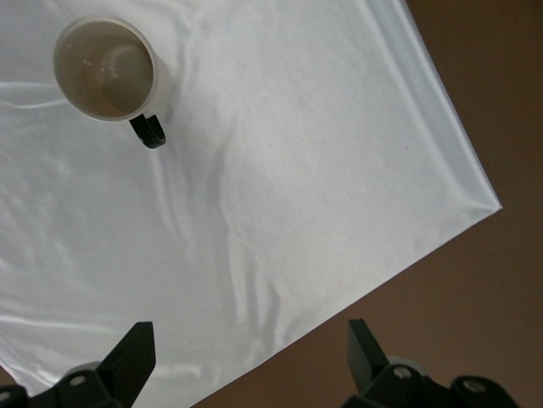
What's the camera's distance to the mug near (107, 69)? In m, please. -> about 0.375 meters
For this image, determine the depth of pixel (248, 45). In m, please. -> about 0.393 meters
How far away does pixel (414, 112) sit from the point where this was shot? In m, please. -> about 0.429 meters
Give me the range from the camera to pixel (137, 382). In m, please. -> about 0.130 meters
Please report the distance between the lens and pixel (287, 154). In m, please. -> about 0.425 meters
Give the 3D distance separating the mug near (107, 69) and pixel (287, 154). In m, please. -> about 0.233 meters
